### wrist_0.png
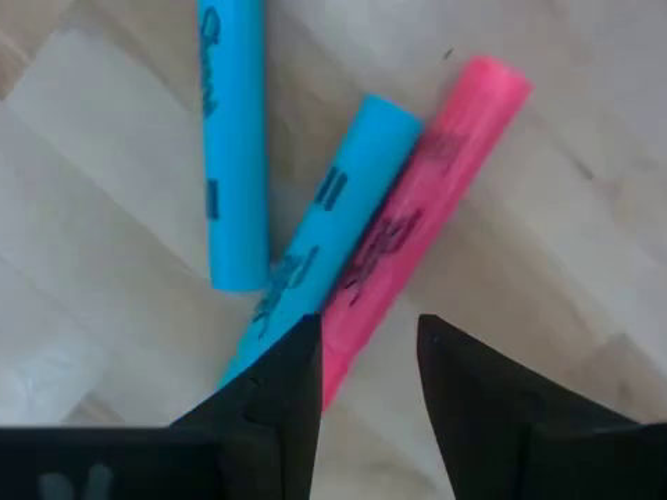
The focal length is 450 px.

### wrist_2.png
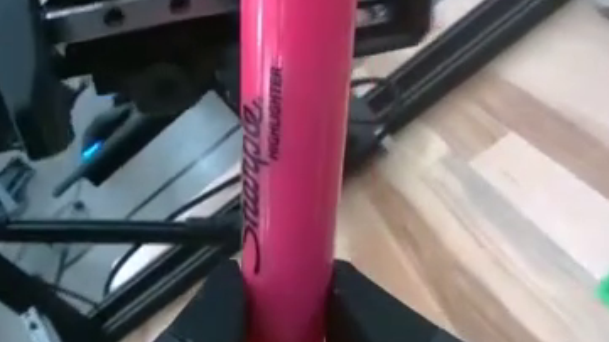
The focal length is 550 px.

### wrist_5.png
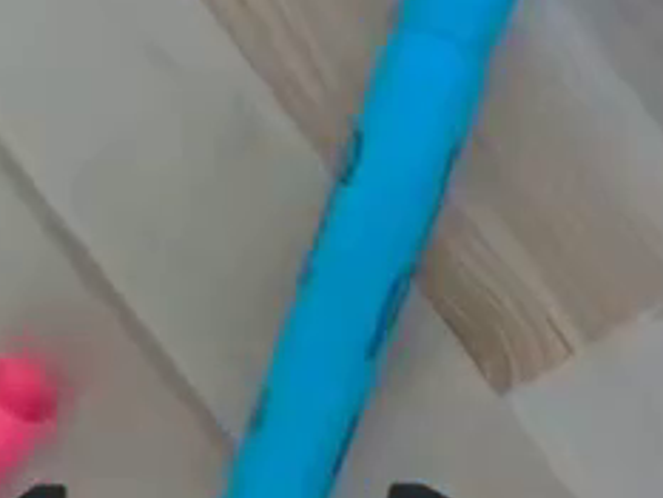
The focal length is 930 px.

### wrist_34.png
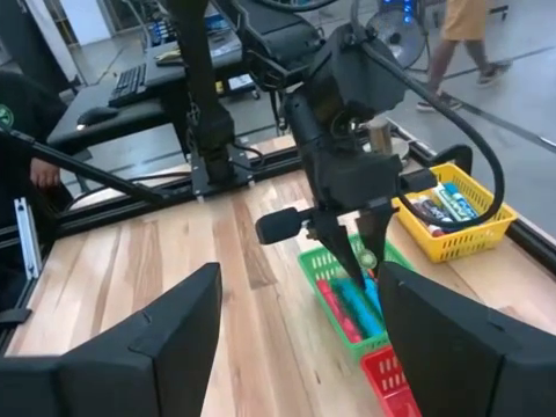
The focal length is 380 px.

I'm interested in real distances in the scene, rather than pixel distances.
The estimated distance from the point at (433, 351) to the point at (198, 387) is 5.0 centimeters.
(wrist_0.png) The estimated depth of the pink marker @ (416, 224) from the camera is 12.6 centimeters.
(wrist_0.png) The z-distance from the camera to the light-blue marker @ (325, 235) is 12.8 centimeters.
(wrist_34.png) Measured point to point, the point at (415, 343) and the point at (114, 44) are 520.4 centimeters apart.
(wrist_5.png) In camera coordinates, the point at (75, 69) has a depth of 16.1 centimeters.
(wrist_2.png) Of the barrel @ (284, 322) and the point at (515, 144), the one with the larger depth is the point at (515, 144).
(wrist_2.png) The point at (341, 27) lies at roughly 8.0 centimeters from the camera.
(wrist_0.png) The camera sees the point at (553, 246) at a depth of 14.3 centimeters.
